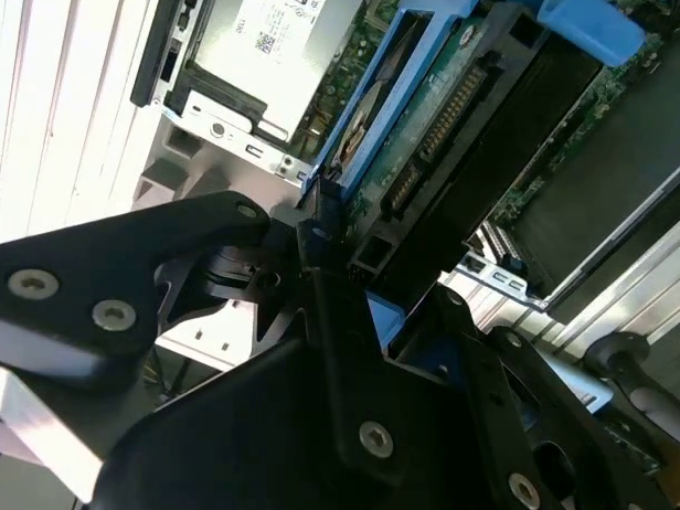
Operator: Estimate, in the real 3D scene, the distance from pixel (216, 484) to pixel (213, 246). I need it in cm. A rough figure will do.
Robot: 6 centimeters
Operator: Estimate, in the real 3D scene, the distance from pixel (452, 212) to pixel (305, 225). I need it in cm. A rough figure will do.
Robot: 4 centimeters
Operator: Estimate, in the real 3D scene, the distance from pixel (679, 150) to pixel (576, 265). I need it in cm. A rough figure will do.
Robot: 10 centimeters
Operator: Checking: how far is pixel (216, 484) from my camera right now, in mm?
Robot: 58 millimeters
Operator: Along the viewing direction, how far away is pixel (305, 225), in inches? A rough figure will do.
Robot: 5 inches
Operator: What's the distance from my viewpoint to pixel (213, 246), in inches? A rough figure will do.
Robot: 4 inches
